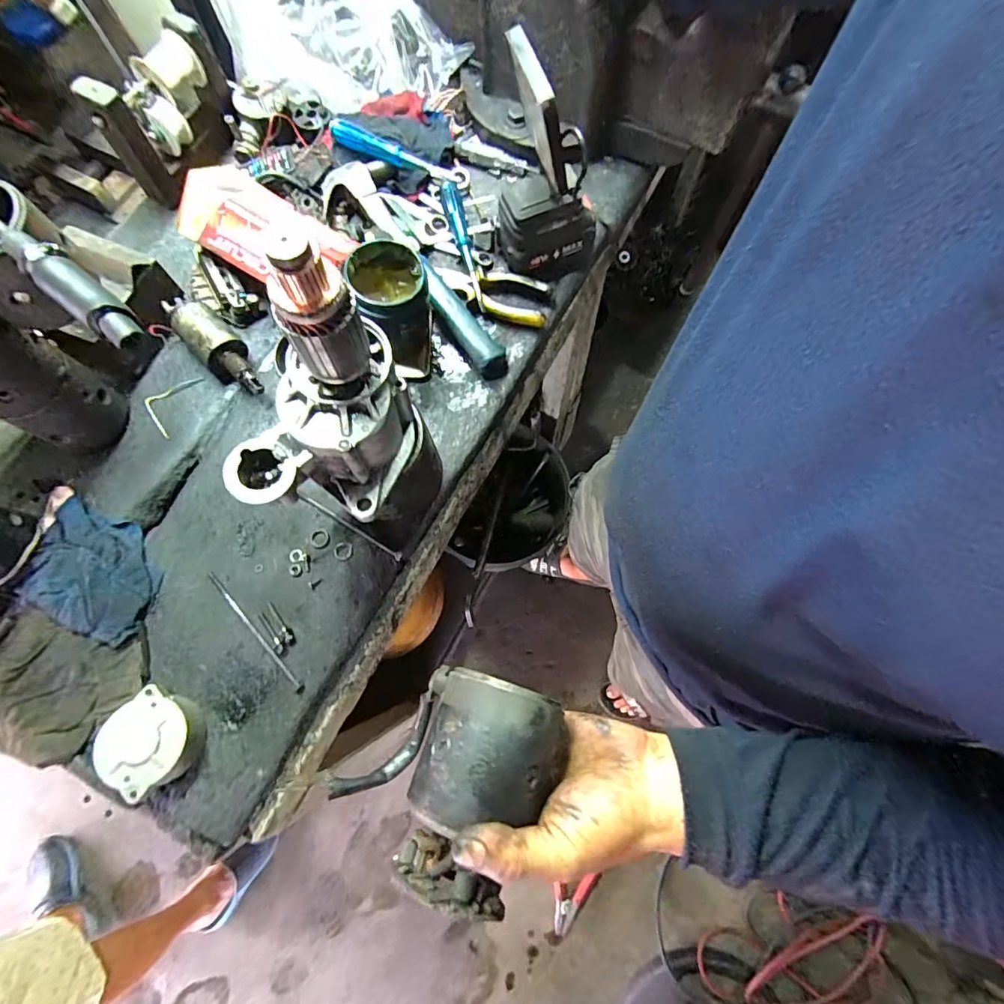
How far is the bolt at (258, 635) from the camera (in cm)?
52.4
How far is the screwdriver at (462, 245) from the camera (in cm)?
62.5
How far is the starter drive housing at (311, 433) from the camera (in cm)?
41.6
